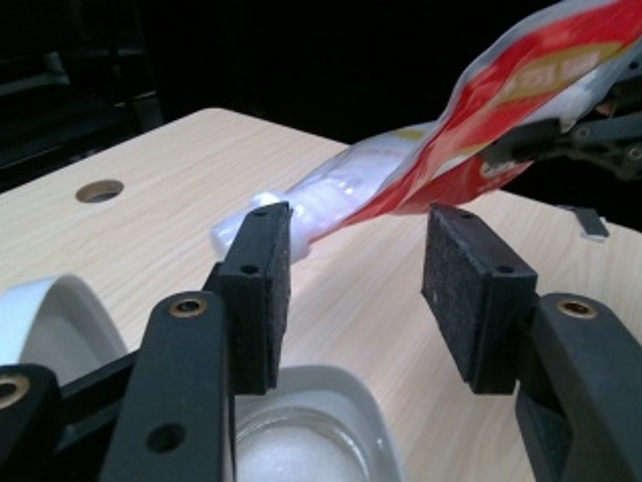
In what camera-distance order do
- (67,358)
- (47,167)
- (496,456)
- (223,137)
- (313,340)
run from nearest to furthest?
(67,358)
(496,456)
(313,340)
(223,137)
(47,167)

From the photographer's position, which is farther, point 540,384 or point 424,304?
point 424,304

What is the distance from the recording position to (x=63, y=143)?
1086 mm

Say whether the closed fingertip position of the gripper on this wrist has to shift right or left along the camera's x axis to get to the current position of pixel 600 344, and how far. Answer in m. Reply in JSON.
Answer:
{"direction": "right", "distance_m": 0.029}

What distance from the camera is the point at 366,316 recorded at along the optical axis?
0.333m

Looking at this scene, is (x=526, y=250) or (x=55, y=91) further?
(x=55, y=91)

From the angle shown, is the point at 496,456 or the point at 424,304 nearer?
the point at 496,456

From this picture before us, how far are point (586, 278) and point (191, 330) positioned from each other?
0.382 m

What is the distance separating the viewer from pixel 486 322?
81 millimetres

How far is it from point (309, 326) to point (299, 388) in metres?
0.146

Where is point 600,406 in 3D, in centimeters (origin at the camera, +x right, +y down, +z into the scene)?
(3.5, 2.1, 5.3)

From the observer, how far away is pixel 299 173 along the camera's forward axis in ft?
1.667

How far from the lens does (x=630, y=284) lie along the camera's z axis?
0.354 metres

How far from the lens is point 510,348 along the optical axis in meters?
0.082

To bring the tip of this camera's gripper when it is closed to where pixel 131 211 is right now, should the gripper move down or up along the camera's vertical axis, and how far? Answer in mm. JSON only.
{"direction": "up", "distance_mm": 37}

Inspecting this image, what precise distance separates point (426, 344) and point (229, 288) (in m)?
0.258

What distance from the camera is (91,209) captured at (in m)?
0.450

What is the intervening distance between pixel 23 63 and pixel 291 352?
5.422 ft

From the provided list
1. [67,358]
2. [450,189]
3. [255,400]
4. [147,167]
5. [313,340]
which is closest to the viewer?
[67,358]

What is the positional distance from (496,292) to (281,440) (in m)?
0.128

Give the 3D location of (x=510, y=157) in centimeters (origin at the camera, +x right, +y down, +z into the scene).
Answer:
(9.1, -4.0, 20.7)

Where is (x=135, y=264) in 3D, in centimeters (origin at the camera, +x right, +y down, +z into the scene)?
(-16.2, 2.0, 38.3)

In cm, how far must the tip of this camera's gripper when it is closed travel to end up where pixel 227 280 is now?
4.5

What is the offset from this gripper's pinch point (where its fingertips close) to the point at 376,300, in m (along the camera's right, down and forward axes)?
(0.032, 0.039, 0.232)

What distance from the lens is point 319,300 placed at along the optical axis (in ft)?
1.136

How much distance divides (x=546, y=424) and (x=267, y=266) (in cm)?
5.4

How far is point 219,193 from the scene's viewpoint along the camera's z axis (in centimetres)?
47.4
